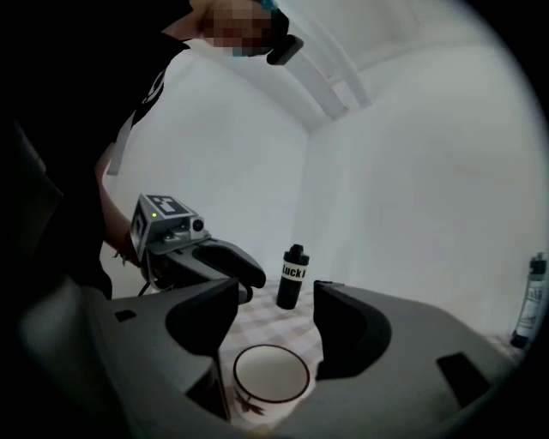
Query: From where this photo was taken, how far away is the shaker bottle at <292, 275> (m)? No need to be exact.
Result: 0.38
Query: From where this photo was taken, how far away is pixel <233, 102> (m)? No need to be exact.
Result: 0.58
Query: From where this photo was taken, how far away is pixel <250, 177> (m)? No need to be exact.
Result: 0.65
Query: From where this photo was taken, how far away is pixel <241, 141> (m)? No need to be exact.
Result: 0.62
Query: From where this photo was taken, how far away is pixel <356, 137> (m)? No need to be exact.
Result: 0.59
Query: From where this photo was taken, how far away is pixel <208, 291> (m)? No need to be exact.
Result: 0.06
